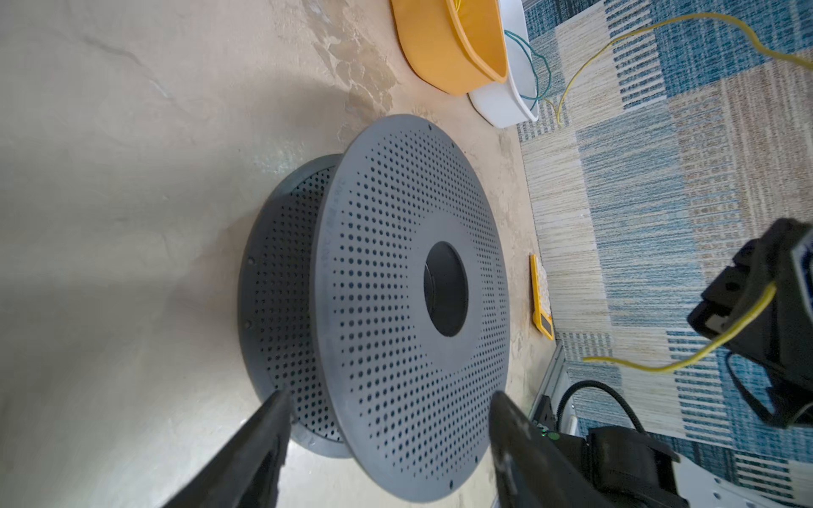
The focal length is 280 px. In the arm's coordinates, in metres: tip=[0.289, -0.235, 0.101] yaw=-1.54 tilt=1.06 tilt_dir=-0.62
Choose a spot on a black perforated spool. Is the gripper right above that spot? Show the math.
Black perforated spool: pixel (275, 274)
Spot straight below the gripper: (350, 402)
Error right in the image ~ -0.004 m
Error up in the image ~ 0.053 m
Image right, in the arm's axes = (cos(yaw), sin(yaw)) = (cos(-1.54), sin(-1.54)) = (0.031, -1.000)
Image up, in the arm's axes = (-sin(yaw), cos(yaw)) = (1.000, 0.031)
Move = error right * image right + error up * image up = -0.004 * (0.031, -1.000) + 0.053 * (1.000, 0.031) = (0.053, 0.006) m
New position = tip + move = (0.289, -0.235) + (0.053, 0.006) = (0.342, -0.229) m
Length of the move = sqrt(0.053**2 + 0.006**2) = 0.053 m
Lined up (within 0.02 m)? 0.053 >= 0.02, so no
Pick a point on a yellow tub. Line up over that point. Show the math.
Yellow tub: pixel (453, 43)
Spot straight below the gripper: (350, 402)
Error right in the image ~ 0.112 m
Error up in the image ~ 0.267 m
Image right, in the arm's axes = (cos(yaw), sin(yaw)) = (cos(-1.54), sin(-1.54)) = (0.031, -1.000)
Image up, in the arm's axes = (-sin(yaw), cos(yaw)) = (1.000, 0.031)
Move = error right * image right + error up * image up = 0.112 * (0.031, -1.000) + 0.267 * (1.000, 0.031) = (0.270, -0.104) m
New position = tip + move = (0.289, -0.235) + (0.270, -0.104) = (0.559, -0.339) m
Length of the move = sqrt(0.270**2 + (-0.104)**2) = 0.289 m
Already lined up (within 0.02 m)? 0.289 >= 0.02, so no
